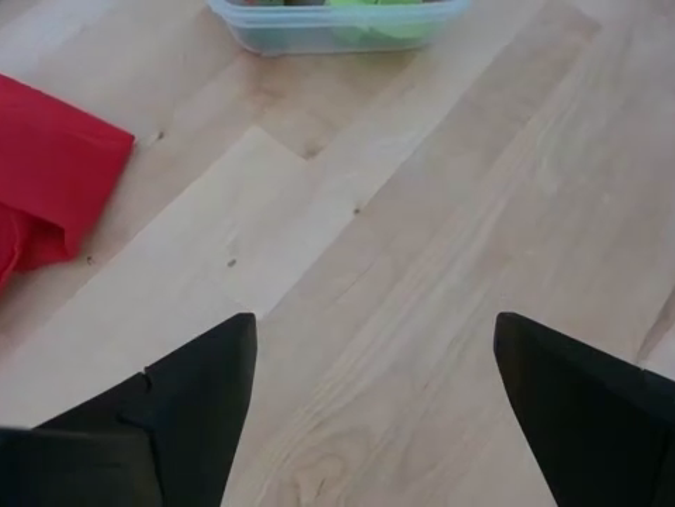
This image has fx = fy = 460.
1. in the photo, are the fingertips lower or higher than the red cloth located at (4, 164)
Lower.
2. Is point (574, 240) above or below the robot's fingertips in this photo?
Above.
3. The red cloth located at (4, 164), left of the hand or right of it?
Left.
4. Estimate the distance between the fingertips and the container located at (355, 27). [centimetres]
About 24.9 centimetres.
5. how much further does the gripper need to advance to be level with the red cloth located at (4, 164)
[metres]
About 0.140 metres.
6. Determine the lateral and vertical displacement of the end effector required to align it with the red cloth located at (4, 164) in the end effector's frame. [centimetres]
18.4 centimetres left / 2.1 centimetres up.
